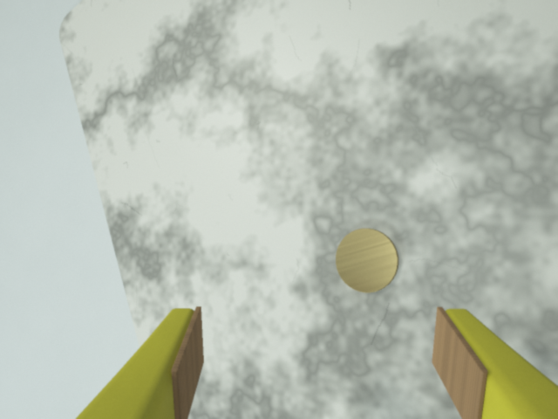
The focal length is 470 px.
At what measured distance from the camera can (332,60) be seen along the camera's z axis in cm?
18.6

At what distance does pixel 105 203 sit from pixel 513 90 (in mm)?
193

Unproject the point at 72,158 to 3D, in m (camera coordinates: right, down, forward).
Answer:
(-0.114, -0.028, 0.257)

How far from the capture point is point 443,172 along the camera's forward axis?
163mm

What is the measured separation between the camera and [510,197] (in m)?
0.153

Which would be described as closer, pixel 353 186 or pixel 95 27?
pixel 353 186

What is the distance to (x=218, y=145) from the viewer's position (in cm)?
21.0

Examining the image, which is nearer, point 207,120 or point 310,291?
point 310,291

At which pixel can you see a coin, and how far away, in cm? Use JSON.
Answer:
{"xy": [367, 260], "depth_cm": 17.2}

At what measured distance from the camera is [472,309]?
0.156 meters

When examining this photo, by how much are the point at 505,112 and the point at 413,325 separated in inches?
3.11

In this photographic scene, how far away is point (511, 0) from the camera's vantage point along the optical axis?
0.157m

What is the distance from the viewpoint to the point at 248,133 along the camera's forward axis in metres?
0.203

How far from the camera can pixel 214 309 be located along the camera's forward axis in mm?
204

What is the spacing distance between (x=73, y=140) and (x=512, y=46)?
21.8cm

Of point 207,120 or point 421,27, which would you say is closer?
point 421,27

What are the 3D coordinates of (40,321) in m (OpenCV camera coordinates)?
(-0.133, 0.062, 0.259)

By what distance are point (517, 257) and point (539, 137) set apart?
40mm
